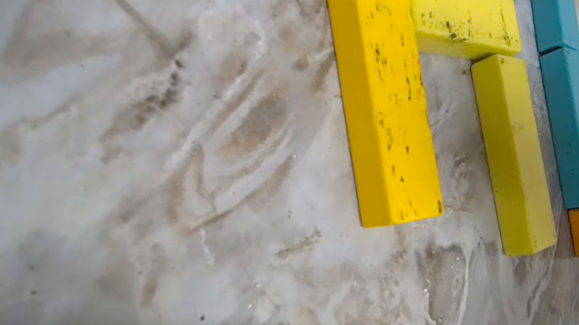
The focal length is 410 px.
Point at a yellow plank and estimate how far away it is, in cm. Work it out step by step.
Pixel: (500, 72)
Edges: (496, 55), (532, 254)
Size in pixels = √((532 - 496)² + (254 - 55)²) = 202 px
True size ≈ 8.9 cm
Distance from the camera = focal length × true size / size in pixels = 410 × 8.9 / 202 = 18.1 cm
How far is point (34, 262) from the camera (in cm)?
8.4
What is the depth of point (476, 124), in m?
0.20
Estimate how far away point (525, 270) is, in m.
0.21
